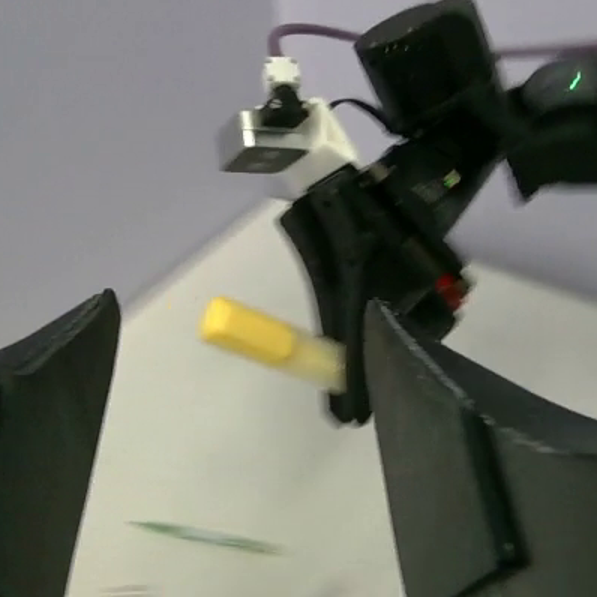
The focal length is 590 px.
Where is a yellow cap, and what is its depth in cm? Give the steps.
Location: (234, 327)
Edges: (205, 316), (294, 350)
Size in pixels = √((294 − 205)² + (350 − 316)²) = 95 px
Real size ≈ 4.7 cm
Depth = focal length × real size ÷ size in pixels = 590 × 4.7 ÷ 95 = 29.2 cm
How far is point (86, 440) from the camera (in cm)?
12.2
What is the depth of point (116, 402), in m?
0.688
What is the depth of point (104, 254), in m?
0.755
